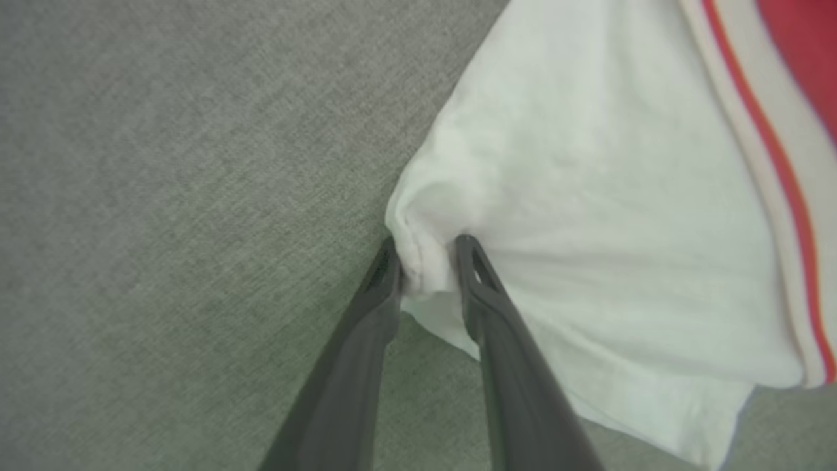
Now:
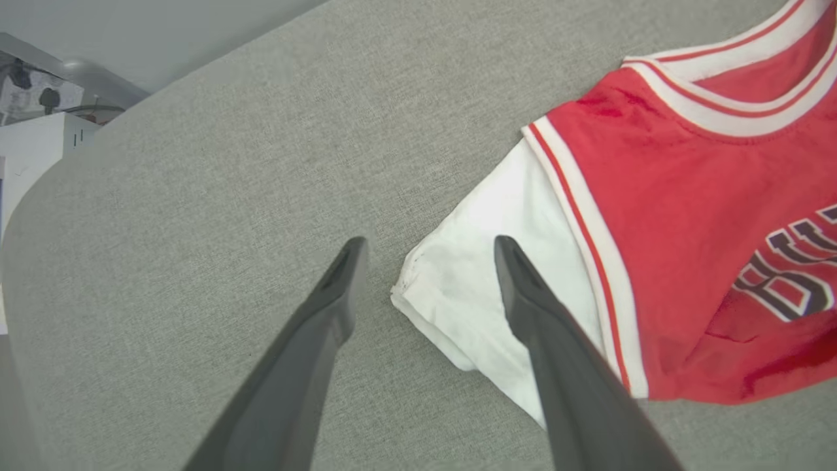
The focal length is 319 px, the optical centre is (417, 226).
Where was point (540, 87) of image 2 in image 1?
[422, 16]
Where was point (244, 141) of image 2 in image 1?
out of view
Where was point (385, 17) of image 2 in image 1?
out of view
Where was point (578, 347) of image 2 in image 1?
on the gripper
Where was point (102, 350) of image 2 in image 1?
out of view
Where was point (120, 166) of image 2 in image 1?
out of view
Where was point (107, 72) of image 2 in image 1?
out of view
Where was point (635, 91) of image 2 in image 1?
out of view
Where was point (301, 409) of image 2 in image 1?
on the gripper
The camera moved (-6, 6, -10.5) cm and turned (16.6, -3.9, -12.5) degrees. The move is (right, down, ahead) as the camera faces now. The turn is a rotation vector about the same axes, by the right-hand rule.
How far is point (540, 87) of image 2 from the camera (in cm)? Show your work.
Match in image 1: (422, 16)
Lens distortion: small
Corrected for the turn = (422, 16) rotated by (-16.6, 3.9, 12.5) degrees = (472, 136)
Parallax in x = 472 - 540 = -68 px
Pixels from centre = 472 - 417 = 55 px
Depth = (focal length * move right - pixels from centre * move ahead) / parallax = (319 * (-6) - 55 * (-10.5)) / (-68) = (-1914 - (-577.5)) / (-68) = -1336.5 / (-68) = 19.7 cm
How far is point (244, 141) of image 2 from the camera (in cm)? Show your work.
Match in image 1: out of view, so can't triangulate
Depth ≈ 21.0 cm
